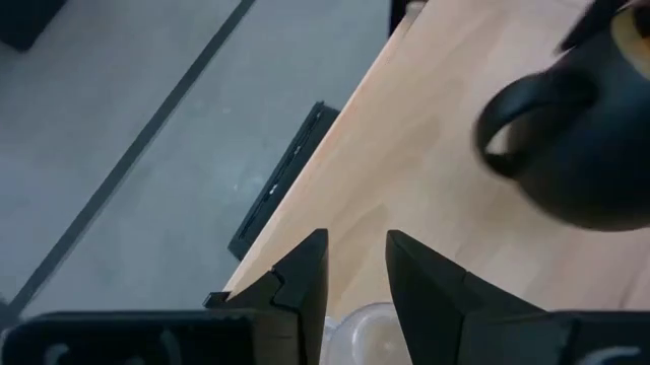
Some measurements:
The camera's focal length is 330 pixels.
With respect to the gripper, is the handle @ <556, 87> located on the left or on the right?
right
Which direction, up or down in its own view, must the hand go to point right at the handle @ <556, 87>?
up
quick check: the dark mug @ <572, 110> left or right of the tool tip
right
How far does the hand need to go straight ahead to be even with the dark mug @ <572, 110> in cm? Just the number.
6.7
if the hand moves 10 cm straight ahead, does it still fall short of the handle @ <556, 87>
no
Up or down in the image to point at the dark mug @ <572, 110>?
up
